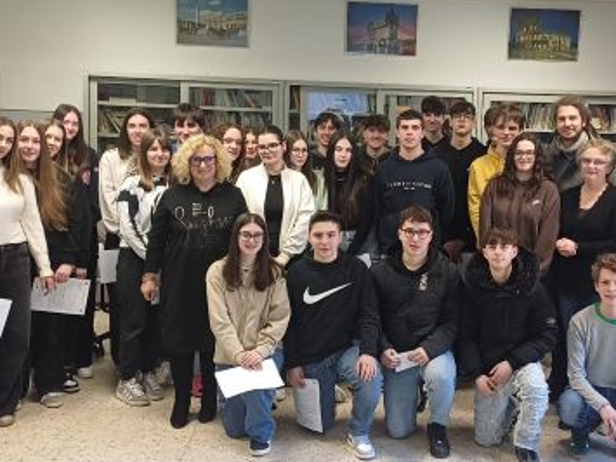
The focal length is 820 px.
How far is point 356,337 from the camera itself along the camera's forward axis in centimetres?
385

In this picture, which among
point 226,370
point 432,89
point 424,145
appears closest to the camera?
point 226,370

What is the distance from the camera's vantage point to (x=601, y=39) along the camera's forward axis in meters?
7.62

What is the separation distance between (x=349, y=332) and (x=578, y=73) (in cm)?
495

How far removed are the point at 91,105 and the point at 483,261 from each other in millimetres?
5010

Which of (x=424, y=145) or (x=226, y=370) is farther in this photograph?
(x=424, y=145)

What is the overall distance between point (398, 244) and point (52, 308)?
1.77 meters

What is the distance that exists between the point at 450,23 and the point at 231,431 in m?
5.05

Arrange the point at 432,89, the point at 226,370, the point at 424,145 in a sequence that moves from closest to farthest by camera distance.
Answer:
the point at 226,370
the point at 424,145
the point at 432,89

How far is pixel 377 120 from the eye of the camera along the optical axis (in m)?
4.44

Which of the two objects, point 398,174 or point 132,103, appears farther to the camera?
point 132,103

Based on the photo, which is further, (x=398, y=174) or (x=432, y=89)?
(x=432, y=89)

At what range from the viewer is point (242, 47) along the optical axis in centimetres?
775

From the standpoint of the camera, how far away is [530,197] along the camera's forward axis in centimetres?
390

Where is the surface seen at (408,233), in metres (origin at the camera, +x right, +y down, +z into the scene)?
(0.45, 0.01, 3.66)

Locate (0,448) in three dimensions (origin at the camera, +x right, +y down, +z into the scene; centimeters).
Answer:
(-134, 96, 380)

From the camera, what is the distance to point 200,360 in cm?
408

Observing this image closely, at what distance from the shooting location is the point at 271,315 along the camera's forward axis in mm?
3752

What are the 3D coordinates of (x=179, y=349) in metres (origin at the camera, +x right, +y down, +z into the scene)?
(-0.59, 0.55, 3.92)

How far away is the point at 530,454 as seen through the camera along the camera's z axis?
3.52 meters

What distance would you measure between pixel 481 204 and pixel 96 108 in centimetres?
471

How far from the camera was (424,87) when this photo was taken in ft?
24.7

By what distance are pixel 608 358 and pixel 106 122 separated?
548 cm
